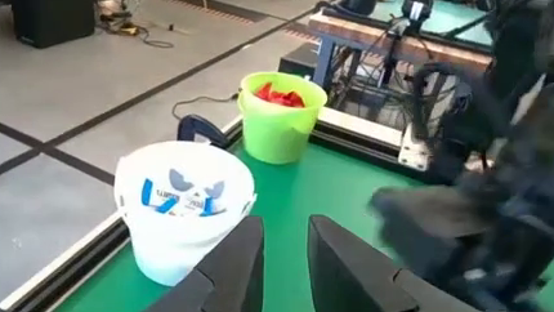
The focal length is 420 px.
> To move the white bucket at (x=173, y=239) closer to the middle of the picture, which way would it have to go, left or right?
right
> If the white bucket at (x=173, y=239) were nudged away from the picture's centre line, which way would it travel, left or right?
left
